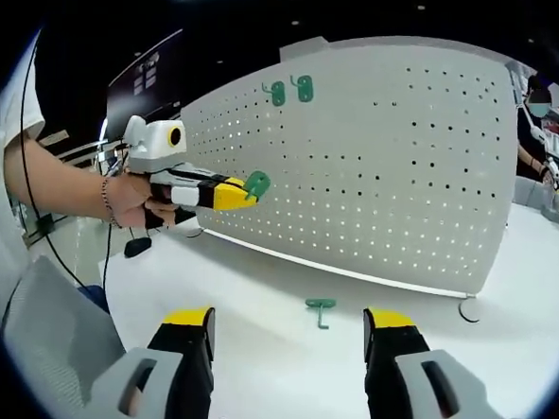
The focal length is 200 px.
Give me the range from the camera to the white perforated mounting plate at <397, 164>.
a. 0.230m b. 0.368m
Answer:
a. 0.230m
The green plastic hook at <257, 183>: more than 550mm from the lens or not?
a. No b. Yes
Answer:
a. No
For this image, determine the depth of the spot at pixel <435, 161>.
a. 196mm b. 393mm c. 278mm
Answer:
a. 196mm
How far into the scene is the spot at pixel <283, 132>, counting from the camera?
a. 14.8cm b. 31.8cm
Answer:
b. 31.8cm
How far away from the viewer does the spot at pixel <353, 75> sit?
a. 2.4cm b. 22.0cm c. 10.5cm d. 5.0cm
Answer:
b. 22.0cm
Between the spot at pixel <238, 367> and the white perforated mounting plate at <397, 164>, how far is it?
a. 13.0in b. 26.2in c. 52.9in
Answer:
a. 13.0in
